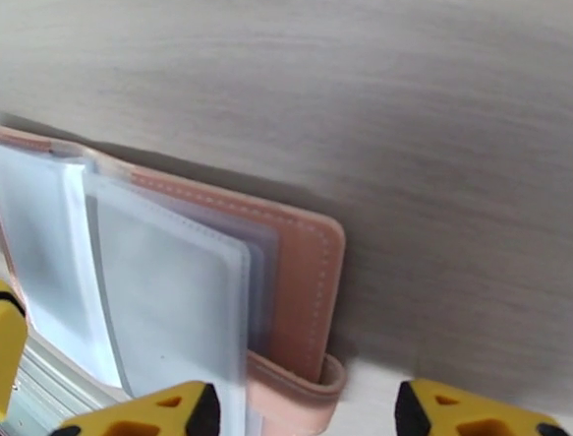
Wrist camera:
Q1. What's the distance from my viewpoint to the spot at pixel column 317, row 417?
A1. Close to 10.2 centimetres.

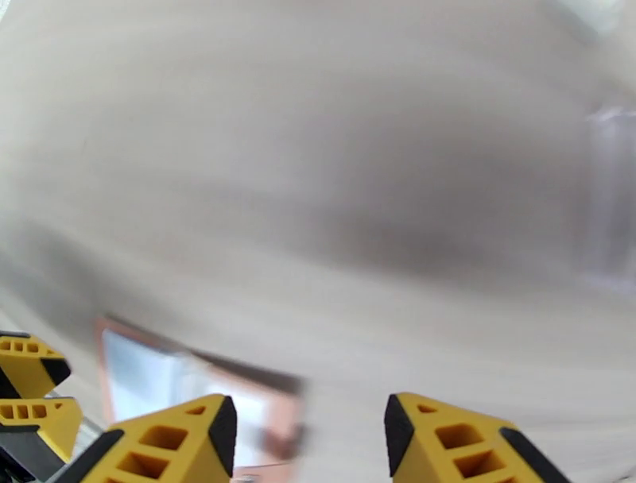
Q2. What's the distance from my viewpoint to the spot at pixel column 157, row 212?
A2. Close to 18.6 centimetres.

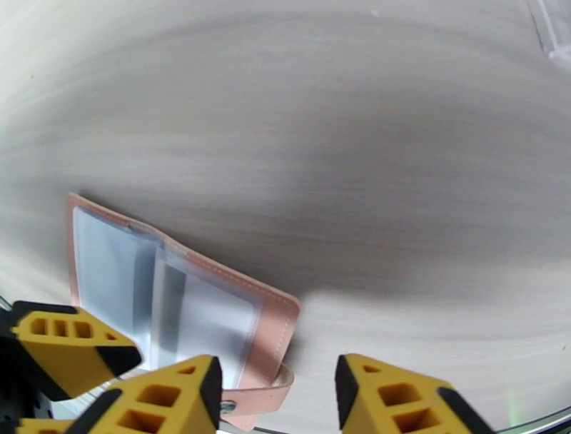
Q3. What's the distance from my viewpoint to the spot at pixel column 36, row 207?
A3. Close to 17.5 centimetres.

